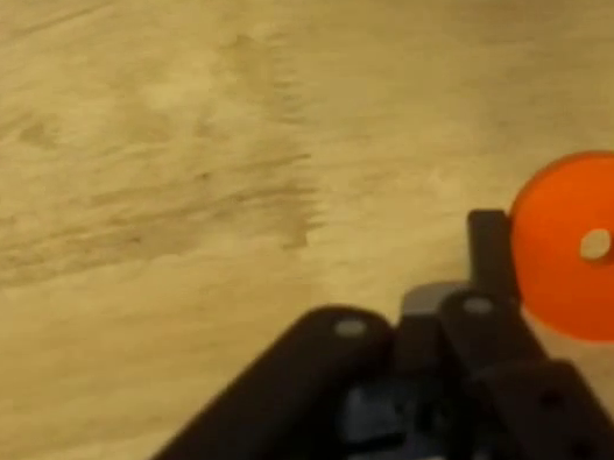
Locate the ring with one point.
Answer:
(604, 296)

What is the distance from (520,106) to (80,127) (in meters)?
0.12

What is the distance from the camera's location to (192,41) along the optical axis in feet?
0.73

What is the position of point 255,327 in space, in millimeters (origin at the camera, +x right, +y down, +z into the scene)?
(-13, 26, 239)

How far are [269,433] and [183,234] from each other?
0.14 m

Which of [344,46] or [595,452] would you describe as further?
[344,46]

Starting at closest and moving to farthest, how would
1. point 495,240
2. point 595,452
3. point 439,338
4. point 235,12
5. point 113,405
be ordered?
point 595,452 → point 439,338 → point 495,240 → point 235,12 → point 113,405

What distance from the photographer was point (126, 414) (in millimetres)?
243

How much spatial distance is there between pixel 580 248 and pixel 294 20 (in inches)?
4.01

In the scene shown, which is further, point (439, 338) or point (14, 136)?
point (14, 136)

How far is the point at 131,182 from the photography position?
230 millimetres

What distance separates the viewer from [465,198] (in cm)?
23.2

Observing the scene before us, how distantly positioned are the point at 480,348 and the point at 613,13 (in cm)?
14.5

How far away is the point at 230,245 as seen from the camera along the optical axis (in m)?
0.23

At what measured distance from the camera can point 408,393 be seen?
118mm

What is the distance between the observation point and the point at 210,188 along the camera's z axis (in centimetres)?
23.1

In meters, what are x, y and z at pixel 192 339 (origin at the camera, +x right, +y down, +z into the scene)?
(-0.030, 0.029, 0.239)

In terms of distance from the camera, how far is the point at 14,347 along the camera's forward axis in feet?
0.79
